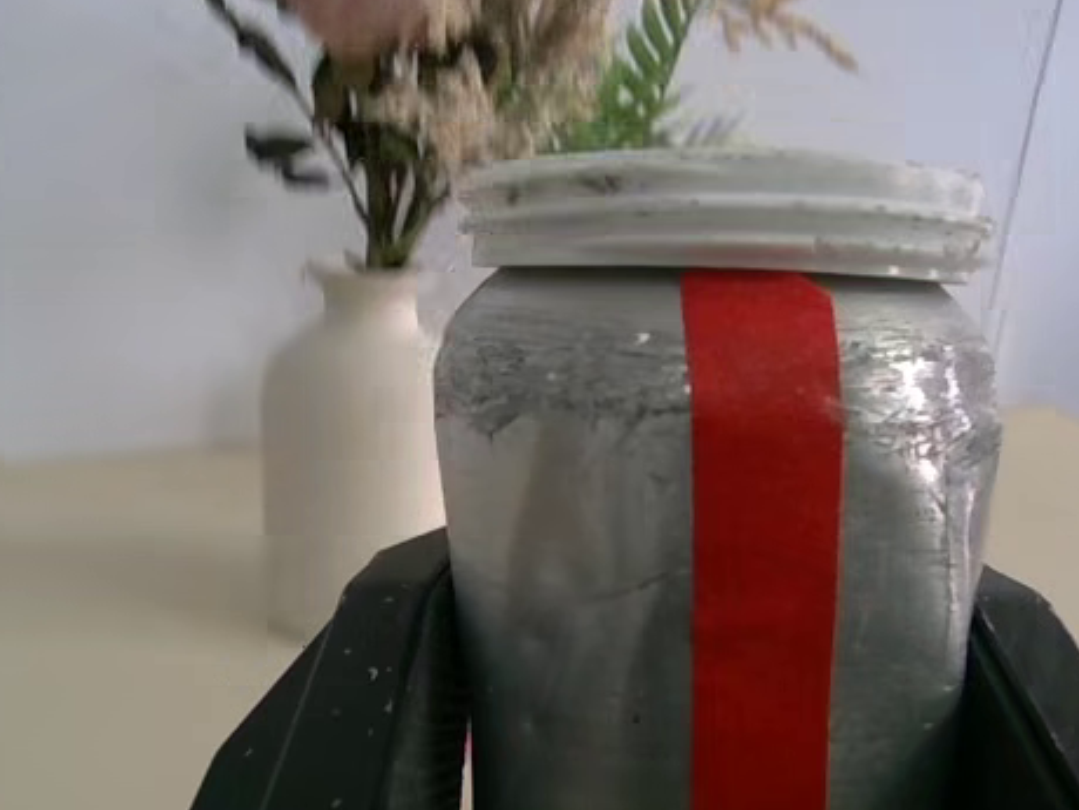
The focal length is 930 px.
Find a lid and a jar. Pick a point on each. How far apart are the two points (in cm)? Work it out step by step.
Lid: at (763, 210), depth ≈ 6.4 cm
Jar: at (723, 428), depth ≈ 6.2 cm
Offset in the image plane ≈ 1.6 cm
Depth offset = 6.4 - 6.2 = 0.2 cm
Total distance = √(offset in the image plane² + depth offset²) = √(1.6² + 0.2²) = 1.6 cm
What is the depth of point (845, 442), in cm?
6.2
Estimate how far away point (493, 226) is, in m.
0.07
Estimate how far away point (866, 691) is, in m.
0.07
